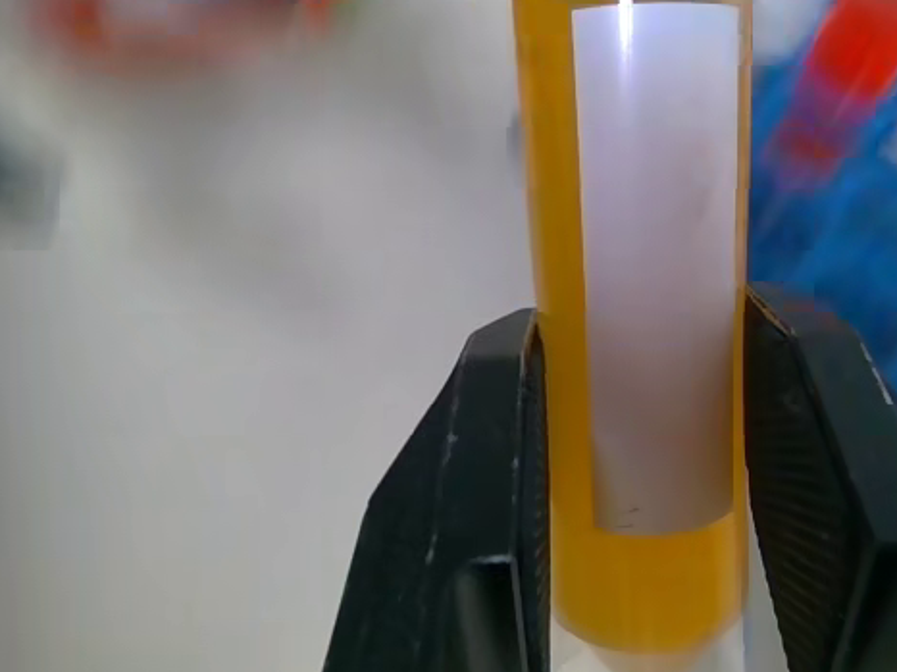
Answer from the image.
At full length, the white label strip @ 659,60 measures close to six centimetres.
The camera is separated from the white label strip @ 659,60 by eight centimetres.
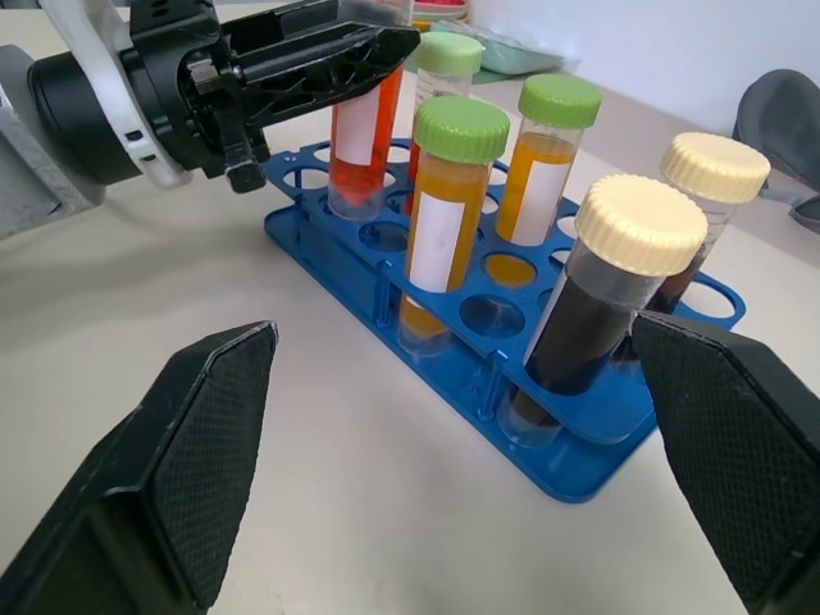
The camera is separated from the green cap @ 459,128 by seventeen centimetres.
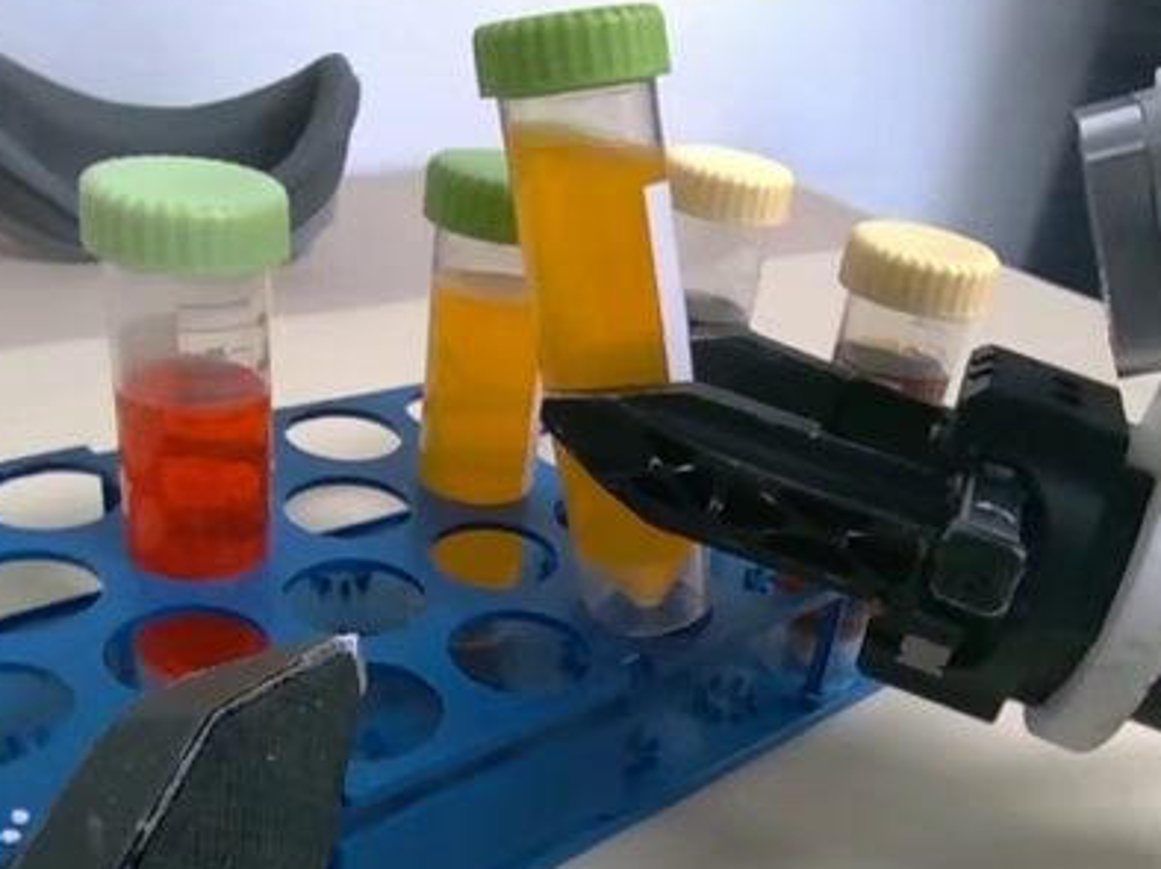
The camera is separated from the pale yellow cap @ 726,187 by twenty-eight centimetres.
